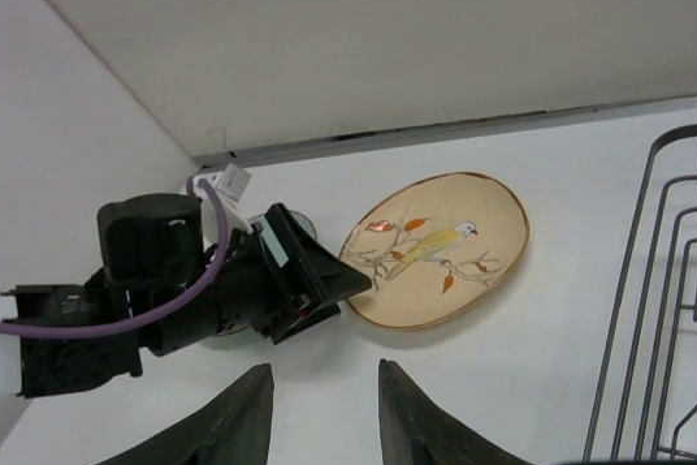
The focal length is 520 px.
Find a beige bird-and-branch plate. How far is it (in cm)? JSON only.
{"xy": [442, 239], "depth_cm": 52.7}
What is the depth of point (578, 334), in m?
0.407
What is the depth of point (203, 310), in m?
0.398
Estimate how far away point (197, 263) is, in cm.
37.2
